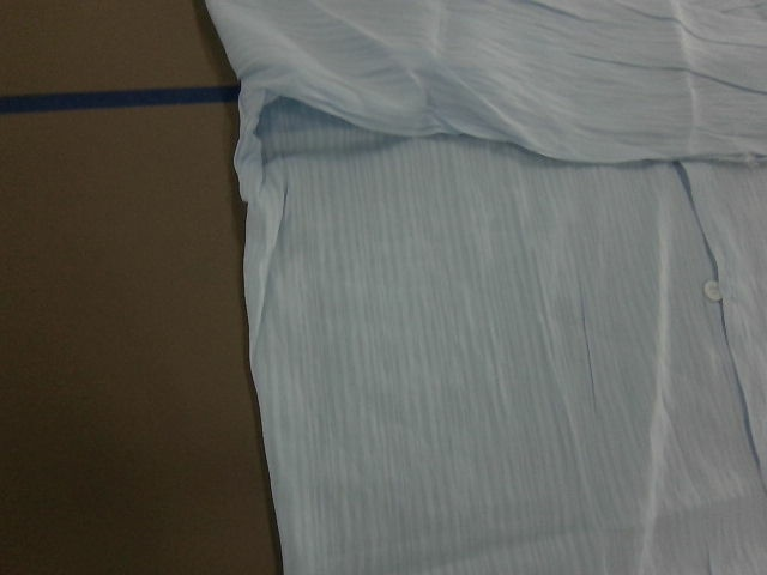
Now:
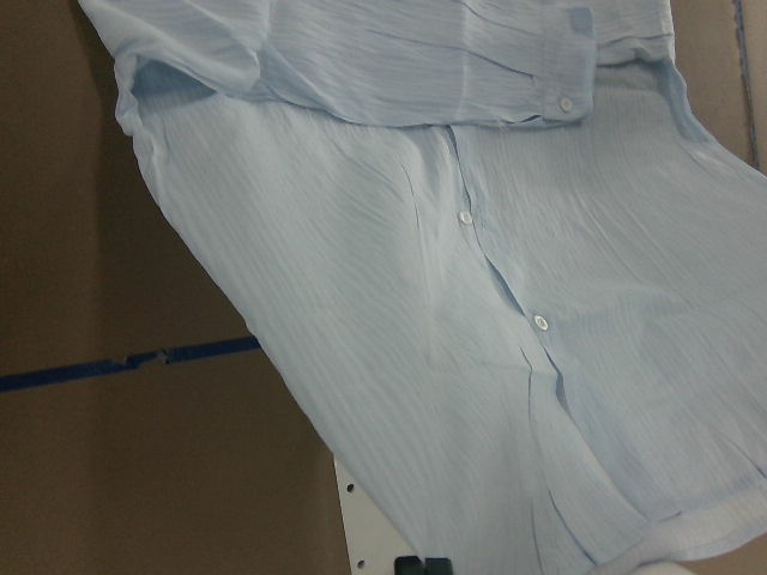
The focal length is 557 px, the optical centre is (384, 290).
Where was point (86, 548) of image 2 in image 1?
out of view
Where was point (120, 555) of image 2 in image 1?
out of view
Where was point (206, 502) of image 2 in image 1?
out of view
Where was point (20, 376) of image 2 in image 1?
out of view
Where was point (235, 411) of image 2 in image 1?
out of view
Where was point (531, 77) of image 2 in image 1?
out of view
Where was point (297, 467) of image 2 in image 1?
out of view
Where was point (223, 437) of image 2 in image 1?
out of view
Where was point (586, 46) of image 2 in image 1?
out of view
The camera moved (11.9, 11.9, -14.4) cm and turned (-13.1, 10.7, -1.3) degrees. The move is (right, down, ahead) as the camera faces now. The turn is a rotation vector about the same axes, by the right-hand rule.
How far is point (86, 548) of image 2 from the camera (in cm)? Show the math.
Match in image 1: out of view, so can't triangulate
Depth ≈ 36.2 cm
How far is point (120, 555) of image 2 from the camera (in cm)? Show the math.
Match in image 1: out of view, so can't triangulate
Depth ≈ 36.9 cm
